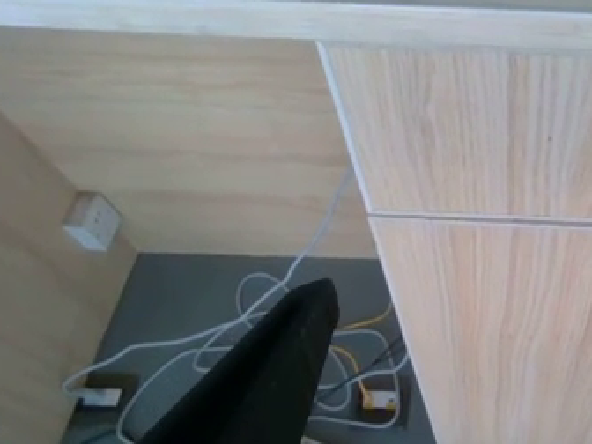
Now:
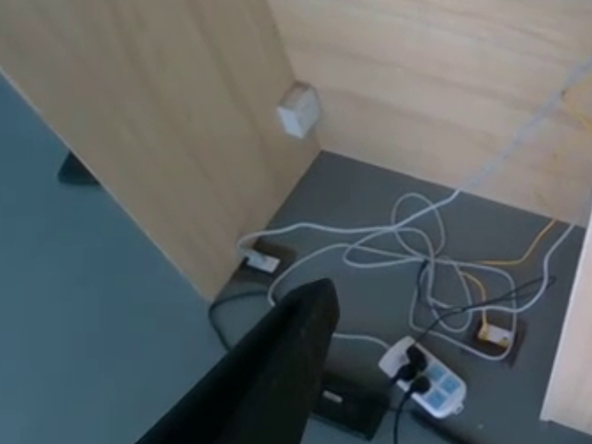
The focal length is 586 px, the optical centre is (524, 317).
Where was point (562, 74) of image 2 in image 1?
hidden
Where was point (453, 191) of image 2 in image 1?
[295, 259]
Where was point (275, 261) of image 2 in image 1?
[116, 392]
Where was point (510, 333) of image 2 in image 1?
[394, 394]
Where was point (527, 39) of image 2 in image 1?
[313, 98]
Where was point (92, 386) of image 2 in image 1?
out of view
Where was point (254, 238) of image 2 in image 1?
[83, 376]
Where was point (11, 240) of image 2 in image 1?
out of view
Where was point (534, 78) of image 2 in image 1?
[336, 133]
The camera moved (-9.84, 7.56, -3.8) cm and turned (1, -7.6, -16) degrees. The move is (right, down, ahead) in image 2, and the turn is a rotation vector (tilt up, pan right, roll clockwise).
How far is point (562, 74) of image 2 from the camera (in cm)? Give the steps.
In image 1: hidden, so can't triangulate
Depth by eye ≈ 92.7 cm
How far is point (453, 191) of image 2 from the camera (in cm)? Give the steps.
In image 1: (295, 259)
Lens distortion: small
Without the rotation = (295, 259) rotated by (-1, 7.6, 16) degrees = (402, 223)
Parallax in x = 402 - 453 = -51 px
Pixels from centre = 402 - 524 = -122 px
Depth = (focal length * move right - pixels from centre * move ahead) / parallax = (586 * (-9.84) - (-122) * (-3.8)) / (-51) = (-5766.24 - 463.6) / (-51) = -6229.84 / (-51) = 122.2 cm
